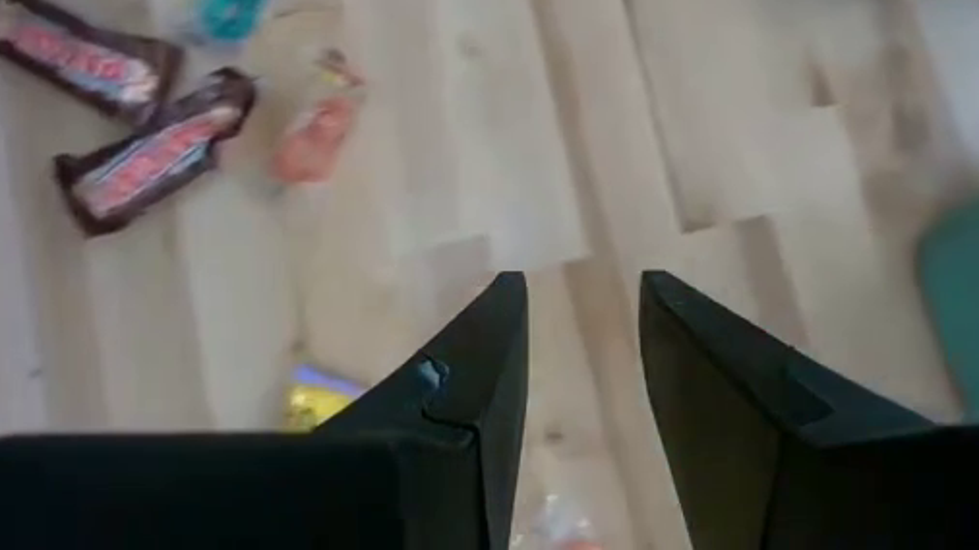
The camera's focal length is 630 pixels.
> So in this frame, is the gripper off to the right or the left of the candy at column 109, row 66?
right
> Does a forward move of 36 cm take the gripper's fingertips past the candy? Write 1 for yes and 0 for no.
1
